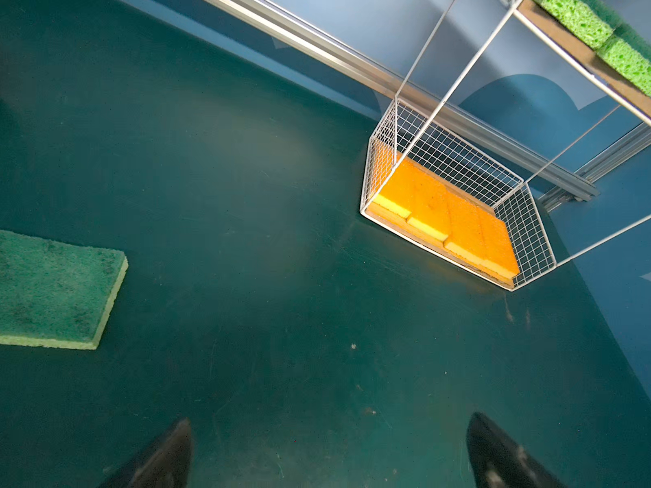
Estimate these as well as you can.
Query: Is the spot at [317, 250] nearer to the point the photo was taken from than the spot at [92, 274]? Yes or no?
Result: no
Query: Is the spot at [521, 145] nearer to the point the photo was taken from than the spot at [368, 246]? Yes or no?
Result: no
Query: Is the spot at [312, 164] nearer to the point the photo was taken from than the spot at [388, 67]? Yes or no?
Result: yes
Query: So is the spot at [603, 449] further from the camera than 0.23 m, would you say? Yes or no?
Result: yes
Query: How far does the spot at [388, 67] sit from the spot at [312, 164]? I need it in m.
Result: 0.237
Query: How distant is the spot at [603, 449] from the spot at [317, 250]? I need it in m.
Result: 0.462
